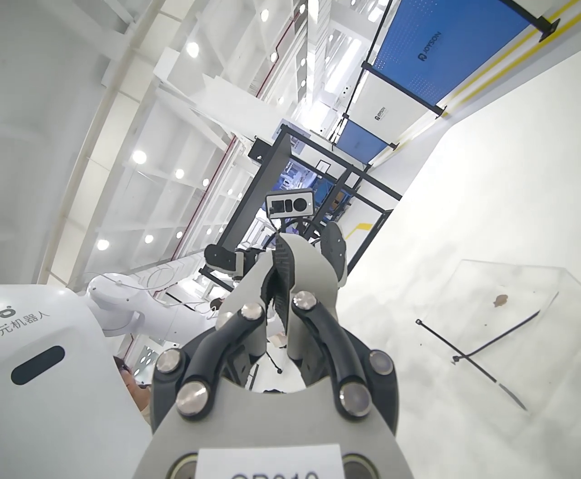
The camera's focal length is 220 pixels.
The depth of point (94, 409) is 11.5 inches.
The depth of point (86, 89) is 70.6 inches.
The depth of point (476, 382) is 7.2 inches.
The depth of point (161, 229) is 136.2 inches.
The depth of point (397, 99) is 72.0 inches.
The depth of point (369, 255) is 20.9 inches.
